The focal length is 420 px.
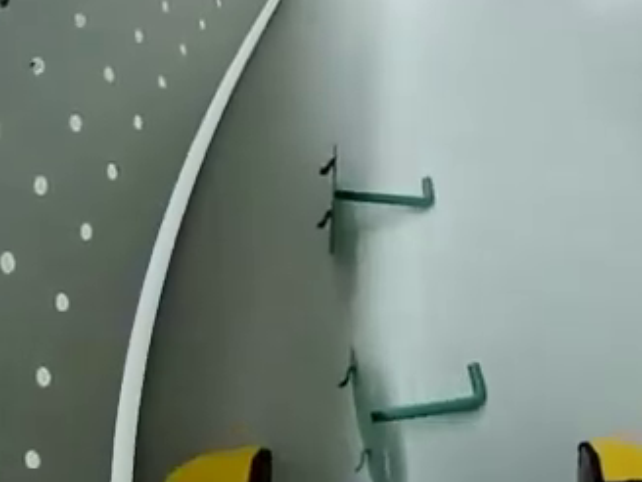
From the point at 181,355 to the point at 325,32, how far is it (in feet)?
0.703

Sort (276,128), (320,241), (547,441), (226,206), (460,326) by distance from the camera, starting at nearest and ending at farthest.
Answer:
(547,441) → (460,326) → (320,241) → (226,206) → (276,128)

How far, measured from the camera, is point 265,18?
0.277 meters

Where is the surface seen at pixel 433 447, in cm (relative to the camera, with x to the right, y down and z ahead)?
(3.3, 6.5, 11.5)

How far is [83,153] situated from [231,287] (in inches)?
3.06

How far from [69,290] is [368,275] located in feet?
0.355

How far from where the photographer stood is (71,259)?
121mm

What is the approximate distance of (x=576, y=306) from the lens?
4.97 inches

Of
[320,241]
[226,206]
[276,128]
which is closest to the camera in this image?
[320,241]

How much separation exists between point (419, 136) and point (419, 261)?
0.217ft

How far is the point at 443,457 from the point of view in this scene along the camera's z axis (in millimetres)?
113

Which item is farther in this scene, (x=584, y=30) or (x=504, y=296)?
(x=584, y=30)

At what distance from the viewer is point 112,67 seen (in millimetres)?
134

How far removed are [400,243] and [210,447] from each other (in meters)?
0.104

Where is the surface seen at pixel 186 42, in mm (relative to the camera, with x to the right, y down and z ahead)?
(-72, -97, 184)

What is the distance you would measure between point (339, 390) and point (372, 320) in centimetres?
2.8

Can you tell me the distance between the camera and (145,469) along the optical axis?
0.131 m

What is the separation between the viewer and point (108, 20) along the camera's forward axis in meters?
0.126

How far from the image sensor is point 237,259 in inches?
6.65

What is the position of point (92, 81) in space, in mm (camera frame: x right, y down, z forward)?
(-85, -56, 125)

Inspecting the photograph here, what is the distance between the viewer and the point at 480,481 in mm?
106

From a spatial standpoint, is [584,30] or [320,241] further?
[584,30]
